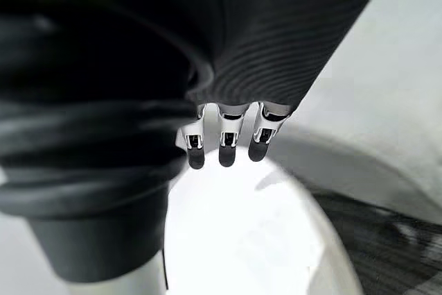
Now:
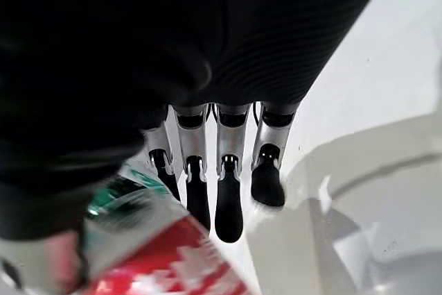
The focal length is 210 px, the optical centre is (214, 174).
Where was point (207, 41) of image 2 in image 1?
on the gripper
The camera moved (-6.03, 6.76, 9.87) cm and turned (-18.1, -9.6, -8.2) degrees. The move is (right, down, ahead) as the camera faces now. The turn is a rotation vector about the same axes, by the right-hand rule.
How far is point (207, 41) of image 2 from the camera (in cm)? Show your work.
Match in image 1: it moves with the camera, so can't triangulate
Depth by eye ~ 4.7 cm
